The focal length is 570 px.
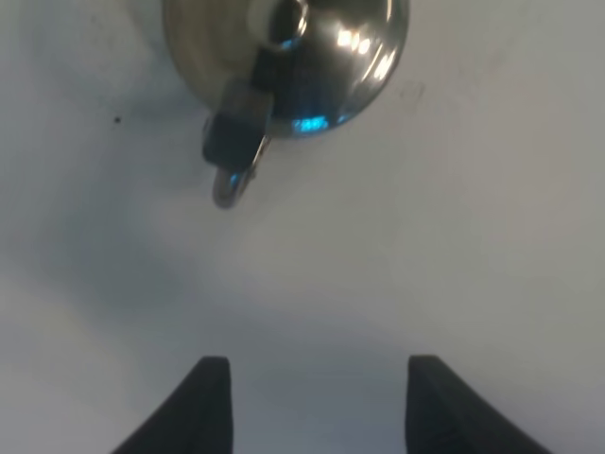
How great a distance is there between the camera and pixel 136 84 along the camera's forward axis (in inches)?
10.43

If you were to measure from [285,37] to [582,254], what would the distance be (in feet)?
0.694

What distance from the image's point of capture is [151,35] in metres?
0.258

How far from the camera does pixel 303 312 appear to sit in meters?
0.308

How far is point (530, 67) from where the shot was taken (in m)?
0.265

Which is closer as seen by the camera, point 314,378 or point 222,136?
point 222,136

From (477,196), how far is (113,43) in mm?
186

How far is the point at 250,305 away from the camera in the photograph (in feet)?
1.005

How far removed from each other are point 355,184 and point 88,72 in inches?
5.30

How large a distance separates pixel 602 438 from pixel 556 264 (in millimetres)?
123

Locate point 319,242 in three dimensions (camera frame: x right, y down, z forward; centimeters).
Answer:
(0.9, 0.9, 29.4)

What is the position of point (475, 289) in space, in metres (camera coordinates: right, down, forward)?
(0.093, 0.035, 0.306)

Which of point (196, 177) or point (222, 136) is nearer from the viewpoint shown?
point (222, 136)

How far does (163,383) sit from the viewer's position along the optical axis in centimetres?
32.3

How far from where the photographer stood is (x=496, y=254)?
299 mm

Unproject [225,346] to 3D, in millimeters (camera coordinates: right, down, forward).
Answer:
(-41, 67, 315)

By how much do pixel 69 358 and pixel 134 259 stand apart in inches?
2.86

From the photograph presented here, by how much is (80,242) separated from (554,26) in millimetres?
247

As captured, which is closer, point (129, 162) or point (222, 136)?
point (222, 136)

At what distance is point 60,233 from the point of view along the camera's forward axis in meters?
0.290

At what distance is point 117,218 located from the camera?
0.288 meters
